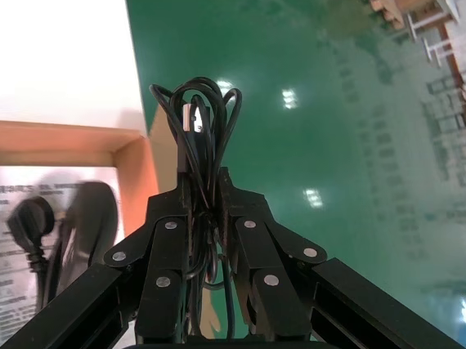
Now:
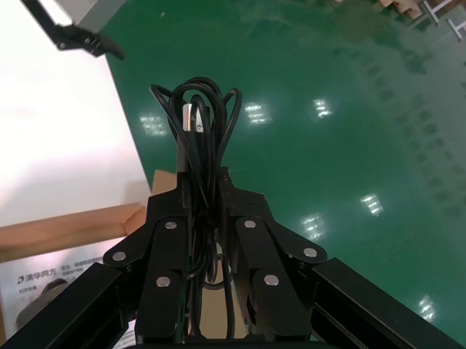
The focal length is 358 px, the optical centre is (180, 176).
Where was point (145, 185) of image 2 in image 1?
[142, 122]
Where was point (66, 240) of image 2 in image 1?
[49, 157]
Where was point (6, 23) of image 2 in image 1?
out of view
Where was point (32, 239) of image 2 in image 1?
[11, 146]
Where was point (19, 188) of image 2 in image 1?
[1, 86]
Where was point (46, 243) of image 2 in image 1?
[25, 156]
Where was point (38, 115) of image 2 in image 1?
[34, 8]
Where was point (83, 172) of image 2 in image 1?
[77, 86]
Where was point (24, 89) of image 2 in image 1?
out of view
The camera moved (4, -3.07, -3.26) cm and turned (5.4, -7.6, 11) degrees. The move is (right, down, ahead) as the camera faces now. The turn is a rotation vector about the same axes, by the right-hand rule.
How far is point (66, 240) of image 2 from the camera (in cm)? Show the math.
Match in image 1: (49, 157)
Lens distortion: small
Without the rotation = (49, 157) rotated by (-5.4, 7.6, -11) degrees = (102, 211)
Parallax in x = 102 - 66 = 36 px
Pixels from centre = 102 - 180 = -78 px
Depth = (focal length · move right - pixels from centre · move ahead) / parallax = (358 · 4 - (-78) · (-3.26)) / 36 = (1432 - 254.28) / 36 = 1177.72 / 36 = 32.7 cm
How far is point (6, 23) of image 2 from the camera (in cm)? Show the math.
Match in image 1: out of view, so can't triangulate
Depth ≈ 39.1 cm
